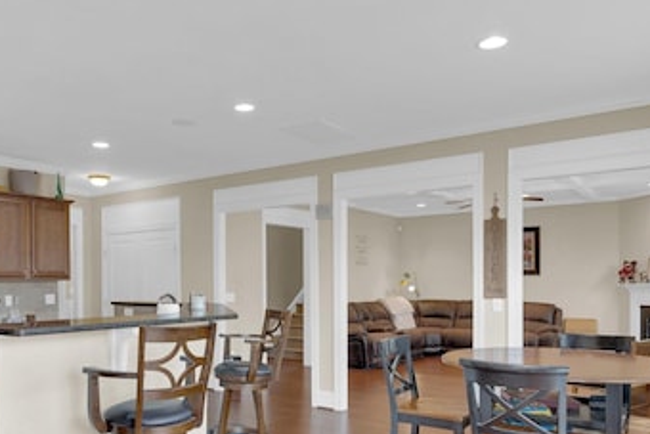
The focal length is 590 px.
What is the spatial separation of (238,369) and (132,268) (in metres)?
4.21

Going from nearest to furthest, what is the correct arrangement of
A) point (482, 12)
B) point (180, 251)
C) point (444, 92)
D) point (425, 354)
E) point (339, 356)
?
point (482, 12) < point (444, 92) < point (339, 356) < point (180, 251) < point (425, 354)

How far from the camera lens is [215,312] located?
3.56 meters

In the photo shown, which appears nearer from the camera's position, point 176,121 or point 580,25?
point 580,25

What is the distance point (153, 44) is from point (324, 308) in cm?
341

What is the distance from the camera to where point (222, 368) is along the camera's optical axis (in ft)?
12.3

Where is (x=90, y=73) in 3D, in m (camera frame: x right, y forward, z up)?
(-1.49, 3.71, 0.90)

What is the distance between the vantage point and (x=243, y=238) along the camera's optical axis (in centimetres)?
815

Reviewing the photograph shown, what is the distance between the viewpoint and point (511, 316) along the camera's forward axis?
16.7ft

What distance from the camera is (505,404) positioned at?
253 cm

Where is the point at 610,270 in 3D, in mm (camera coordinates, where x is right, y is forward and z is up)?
(4524, 10147, -919)

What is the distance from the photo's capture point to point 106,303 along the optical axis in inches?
303

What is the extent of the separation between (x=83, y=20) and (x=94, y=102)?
1.34 meters

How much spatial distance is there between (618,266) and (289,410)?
6.75 meters

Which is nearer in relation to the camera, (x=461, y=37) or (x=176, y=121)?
(x=461, y=37)

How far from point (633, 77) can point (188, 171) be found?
4.33m

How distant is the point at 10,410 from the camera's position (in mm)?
2192

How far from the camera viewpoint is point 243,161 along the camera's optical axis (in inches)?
250

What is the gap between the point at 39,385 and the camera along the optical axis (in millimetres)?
2315

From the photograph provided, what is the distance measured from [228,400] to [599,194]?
801 centimetres

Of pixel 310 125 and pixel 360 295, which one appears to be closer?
pixel 310 125

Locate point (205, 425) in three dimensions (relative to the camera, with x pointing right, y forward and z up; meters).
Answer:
(-0.67, 3.13, -1.16)

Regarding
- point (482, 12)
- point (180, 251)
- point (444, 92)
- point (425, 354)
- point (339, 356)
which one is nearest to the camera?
point (482, 12)
